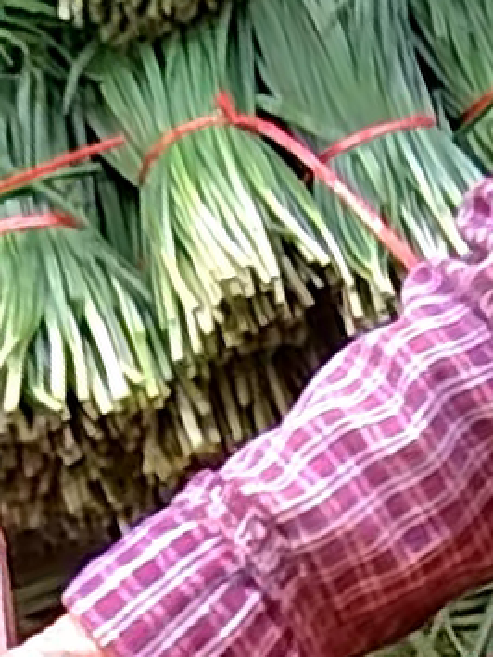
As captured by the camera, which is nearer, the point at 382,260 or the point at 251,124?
the point at 382,260

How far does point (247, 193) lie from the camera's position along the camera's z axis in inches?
25.76

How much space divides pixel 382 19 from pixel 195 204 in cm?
16.6

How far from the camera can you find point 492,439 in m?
0.365

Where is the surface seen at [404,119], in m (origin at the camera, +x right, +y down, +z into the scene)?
(0.092, -0.122, 0.686)

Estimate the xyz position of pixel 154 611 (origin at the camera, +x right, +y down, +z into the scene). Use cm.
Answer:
(-2.4, 7.5, 33.3)

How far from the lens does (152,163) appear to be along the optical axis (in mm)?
709

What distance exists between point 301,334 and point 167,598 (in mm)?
379

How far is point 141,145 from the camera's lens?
2.380 feet

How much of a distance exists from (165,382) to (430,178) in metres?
0.187

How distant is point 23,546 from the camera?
73.6 cm

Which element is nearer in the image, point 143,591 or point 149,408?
point 143,591

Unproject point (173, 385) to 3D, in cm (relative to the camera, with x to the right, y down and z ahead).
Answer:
(-4.0, 3.1, 67.7)

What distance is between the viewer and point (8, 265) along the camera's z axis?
681 mm

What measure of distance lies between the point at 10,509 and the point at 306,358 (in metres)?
0.192

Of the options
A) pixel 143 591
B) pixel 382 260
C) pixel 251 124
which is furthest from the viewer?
pixel 251 124

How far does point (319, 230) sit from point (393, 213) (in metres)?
0.049

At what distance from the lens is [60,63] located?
2.472 feet

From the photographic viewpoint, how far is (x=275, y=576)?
1.130 feet

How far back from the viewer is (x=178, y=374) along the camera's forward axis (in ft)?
2.209

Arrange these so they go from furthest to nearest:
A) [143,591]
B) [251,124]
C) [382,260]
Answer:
[251,124] → [382,260] → [143,591]

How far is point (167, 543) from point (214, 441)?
34.1 centimetres

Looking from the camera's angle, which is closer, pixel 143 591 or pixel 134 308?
pixel 143 591
